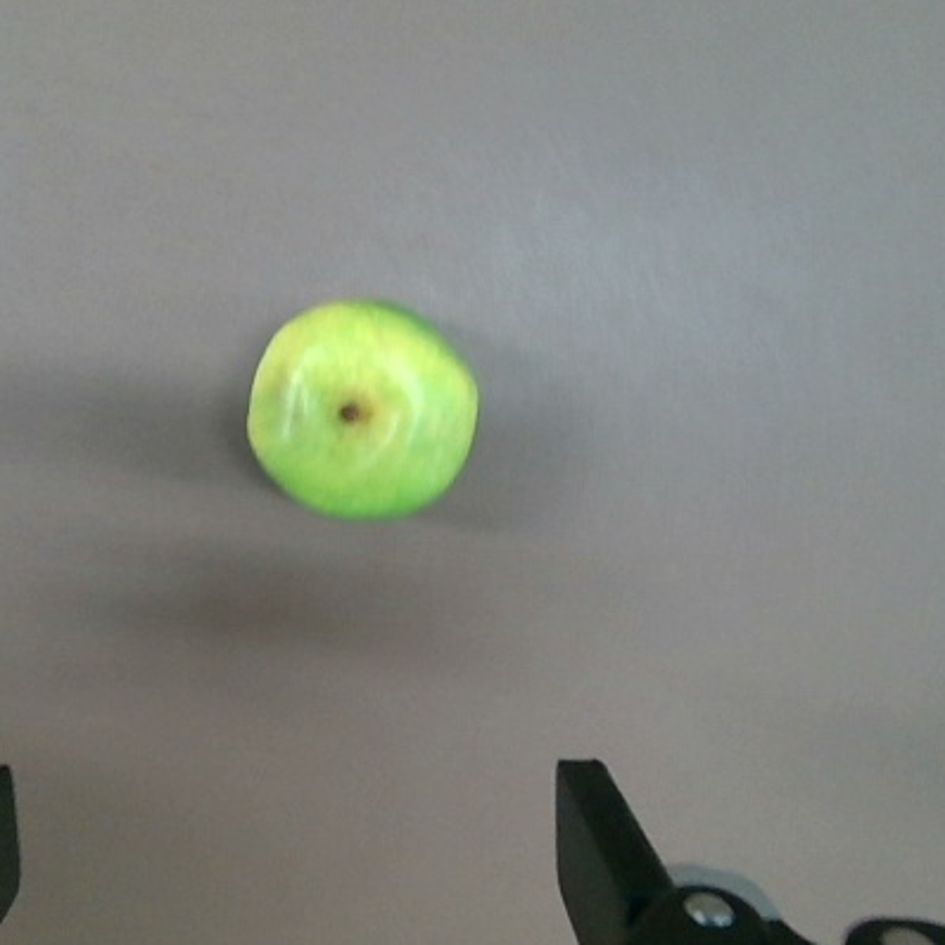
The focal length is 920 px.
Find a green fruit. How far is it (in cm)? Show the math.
Position in the image: (366, 400)
Edge pixels: (251, 391), (474, 428)
Size in the image = √((474 - 251)² + (428 - 391)²) = 226 px
Physical size ≈ 7.4 cm
Distance from the camera = focal length · physical size / size in the image = 920 · 7.4 / 226 = 30.1 cm
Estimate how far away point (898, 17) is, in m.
0.326
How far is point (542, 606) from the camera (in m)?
0.361
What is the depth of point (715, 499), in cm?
35.0
